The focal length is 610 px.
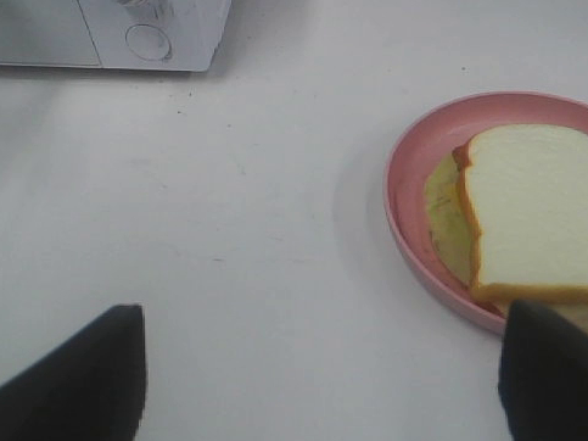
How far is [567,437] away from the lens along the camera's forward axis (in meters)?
0.095

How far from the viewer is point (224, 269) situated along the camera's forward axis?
412 mm

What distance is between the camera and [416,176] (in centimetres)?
44.3

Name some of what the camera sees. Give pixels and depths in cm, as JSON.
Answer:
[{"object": "sandwich", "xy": [549, 217], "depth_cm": 36.6}, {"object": "pink plate", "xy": [402, 188], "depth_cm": 43.5}]

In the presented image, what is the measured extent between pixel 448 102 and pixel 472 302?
0.171 metres

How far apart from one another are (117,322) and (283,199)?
1.125ft

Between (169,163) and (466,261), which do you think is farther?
(169,163)

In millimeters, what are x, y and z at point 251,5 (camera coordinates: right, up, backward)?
(-43, 215, -603)

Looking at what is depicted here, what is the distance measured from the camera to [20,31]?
504 millimetres

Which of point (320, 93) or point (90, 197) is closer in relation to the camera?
point (90, 197)

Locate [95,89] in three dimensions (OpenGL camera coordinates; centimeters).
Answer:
(-17.2, 11.4, -53.4)

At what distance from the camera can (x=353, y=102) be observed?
0.509 meters

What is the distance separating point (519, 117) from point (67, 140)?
1.171 ft

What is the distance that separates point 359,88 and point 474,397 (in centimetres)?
27.8

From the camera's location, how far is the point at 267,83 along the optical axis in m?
0.529

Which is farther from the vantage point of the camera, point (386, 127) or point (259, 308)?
point (386, 127)

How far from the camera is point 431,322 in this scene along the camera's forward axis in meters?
0.379

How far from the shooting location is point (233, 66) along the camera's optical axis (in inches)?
21.48
